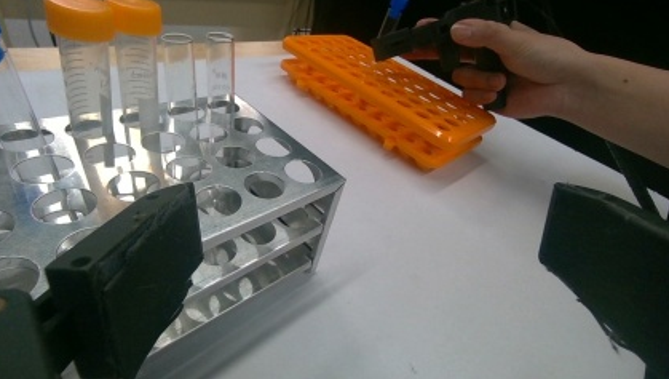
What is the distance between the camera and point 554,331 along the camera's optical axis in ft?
0.766

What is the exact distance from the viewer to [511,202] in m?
0.350

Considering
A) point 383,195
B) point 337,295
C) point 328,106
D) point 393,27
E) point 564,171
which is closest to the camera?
point 337,295

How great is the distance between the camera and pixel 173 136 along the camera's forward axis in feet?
0.550

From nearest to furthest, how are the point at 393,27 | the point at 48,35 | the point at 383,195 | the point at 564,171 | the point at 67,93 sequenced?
1. the point at 67,93
2. the point at 383,195
3. the point at 393,27
4. the point at 564,171
5. the point at 48,35

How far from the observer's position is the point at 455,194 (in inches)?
13.21

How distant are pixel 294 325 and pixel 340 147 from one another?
19.7cm

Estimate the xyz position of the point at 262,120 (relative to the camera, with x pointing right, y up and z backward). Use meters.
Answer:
(-0.042, 0.040, -0.201)

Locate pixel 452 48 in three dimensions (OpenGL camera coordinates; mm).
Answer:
(119, 142, -349)

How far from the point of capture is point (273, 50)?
0.572 meters

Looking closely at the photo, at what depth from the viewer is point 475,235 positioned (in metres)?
0.293

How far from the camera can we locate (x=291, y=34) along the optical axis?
1.865 meters

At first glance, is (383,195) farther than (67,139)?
Yes

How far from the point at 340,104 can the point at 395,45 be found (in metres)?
0.082

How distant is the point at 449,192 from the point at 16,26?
5.060ft

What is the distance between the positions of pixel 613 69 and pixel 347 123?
259 mm

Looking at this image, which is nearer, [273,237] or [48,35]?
[273,237]

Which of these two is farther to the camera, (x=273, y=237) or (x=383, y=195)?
(x=383, y=195)

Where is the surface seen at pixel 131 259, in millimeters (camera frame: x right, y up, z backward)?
(-36, -13, -62)

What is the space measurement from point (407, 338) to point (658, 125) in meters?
0.315

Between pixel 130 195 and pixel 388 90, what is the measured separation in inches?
11.37

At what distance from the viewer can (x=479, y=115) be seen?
379 millimetres

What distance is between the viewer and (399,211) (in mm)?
292
